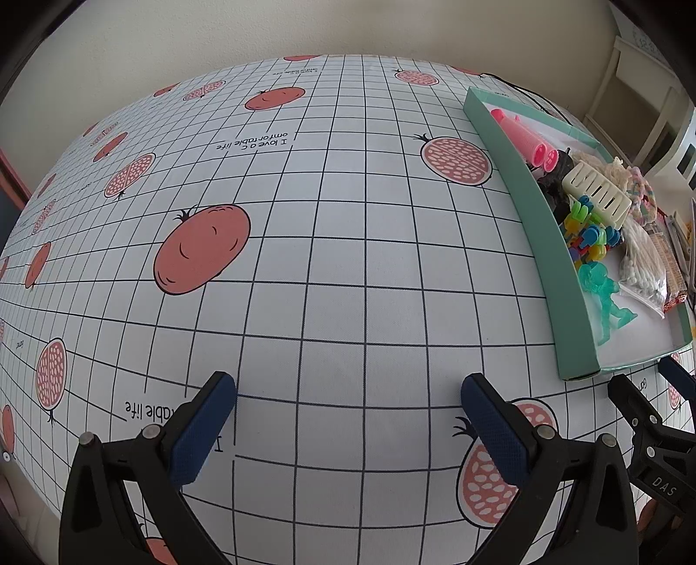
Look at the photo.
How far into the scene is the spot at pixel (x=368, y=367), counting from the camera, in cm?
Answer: 11.6 cm
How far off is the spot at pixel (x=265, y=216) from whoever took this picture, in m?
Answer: 0.153 m
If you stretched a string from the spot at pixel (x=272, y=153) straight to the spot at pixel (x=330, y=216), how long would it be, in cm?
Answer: 8.7 cm
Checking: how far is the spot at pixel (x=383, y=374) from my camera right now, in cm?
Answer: 11.5 cm
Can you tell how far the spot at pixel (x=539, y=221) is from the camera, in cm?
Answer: 13.2 cm
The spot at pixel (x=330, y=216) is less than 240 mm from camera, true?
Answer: Yep
